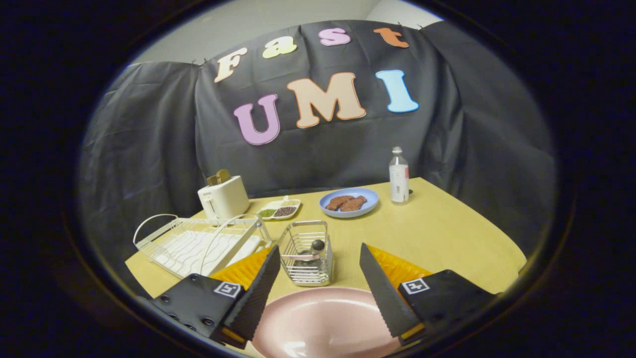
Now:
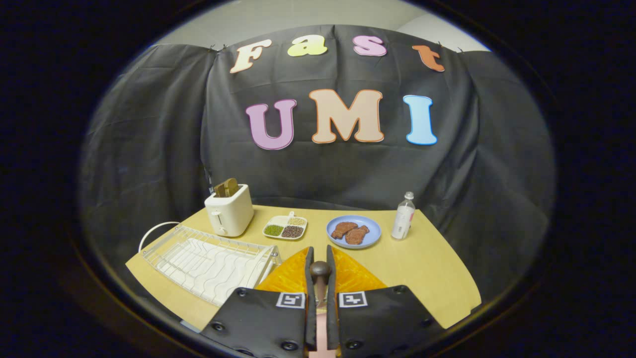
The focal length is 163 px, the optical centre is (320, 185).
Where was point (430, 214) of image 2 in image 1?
[434, 180]
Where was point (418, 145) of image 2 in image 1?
[401, 113]
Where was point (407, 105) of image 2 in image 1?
[381, 79]
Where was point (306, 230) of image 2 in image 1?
[300, 209]
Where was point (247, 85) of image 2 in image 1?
[231, 90]
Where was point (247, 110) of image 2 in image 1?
[235, 112]
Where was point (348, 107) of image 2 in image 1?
[324, 91]
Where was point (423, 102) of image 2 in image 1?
[395, 74]
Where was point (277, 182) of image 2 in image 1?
[272, 174]
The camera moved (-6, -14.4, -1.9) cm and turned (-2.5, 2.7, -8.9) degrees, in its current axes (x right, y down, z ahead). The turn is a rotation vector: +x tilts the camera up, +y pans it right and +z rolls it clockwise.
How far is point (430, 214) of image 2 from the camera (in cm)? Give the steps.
Match in image 1: (434, 180)
Lens distortion: too large to triangulate
Depth ~ 78.6 cm
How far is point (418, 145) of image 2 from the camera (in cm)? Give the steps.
Match in image 1: (401, 113)
Lens distortion: too large to triangulate
Depth ~ 71.5 cm
